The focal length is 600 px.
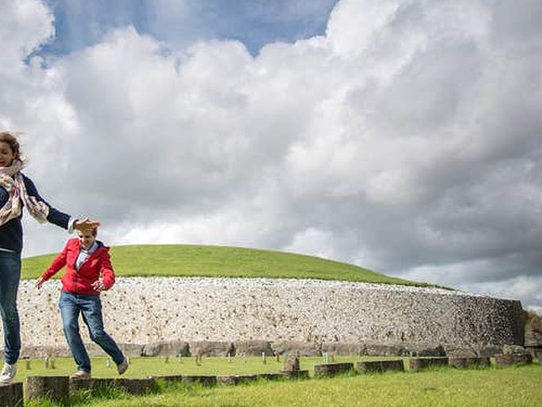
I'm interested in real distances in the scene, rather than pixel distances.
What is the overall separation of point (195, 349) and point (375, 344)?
370 inches

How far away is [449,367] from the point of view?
15908 mm

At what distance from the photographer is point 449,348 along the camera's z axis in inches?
1431

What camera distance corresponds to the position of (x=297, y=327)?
35.1 metres

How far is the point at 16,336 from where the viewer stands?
6758 mm

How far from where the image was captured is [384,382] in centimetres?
1075

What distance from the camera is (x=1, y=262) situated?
6.38m

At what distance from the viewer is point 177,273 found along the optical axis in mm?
39655

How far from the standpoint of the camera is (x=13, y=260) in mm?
6497

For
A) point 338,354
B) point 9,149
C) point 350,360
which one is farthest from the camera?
point 338,354

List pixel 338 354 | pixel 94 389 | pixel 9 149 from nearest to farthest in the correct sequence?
1. pixel 9 149
2. pixel 94 389
3. pixel 338 354

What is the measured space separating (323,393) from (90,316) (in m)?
3.39

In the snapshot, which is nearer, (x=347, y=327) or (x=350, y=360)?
(x=350, y=360)

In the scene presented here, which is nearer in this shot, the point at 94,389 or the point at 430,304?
the point at 94,389

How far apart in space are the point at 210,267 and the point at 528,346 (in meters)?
21.1

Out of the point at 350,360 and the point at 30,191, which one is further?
the point at 350,360

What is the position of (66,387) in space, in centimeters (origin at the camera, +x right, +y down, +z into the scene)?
(-248, 225, 711)

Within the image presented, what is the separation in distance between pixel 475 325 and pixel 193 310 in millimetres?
18366

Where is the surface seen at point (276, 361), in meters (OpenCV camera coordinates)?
(0.18, 6.15, 23.72)

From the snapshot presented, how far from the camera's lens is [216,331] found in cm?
3383

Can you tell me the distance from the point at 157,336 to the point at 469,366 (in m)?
21.0

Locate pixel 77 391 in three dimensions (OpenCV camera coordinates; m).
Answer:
(-2.49, 2.44, 7.55)

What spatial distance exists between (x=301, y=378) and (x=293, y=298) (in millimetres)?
24024
